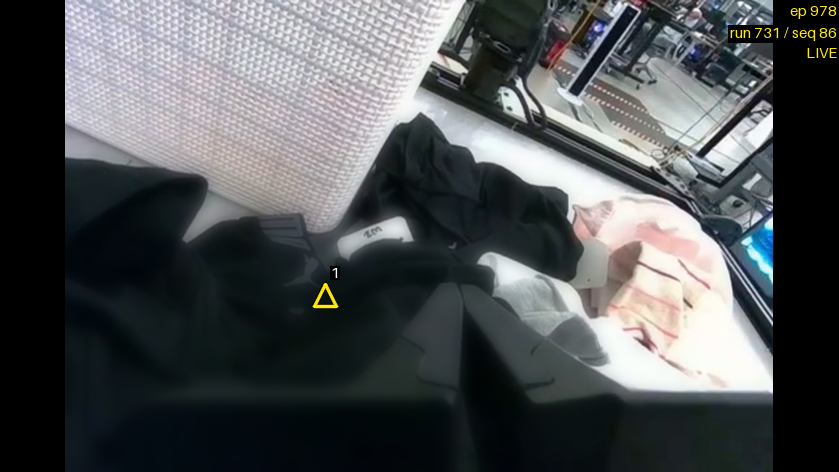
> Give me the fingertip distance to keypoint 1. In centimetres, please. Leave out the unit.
10.9
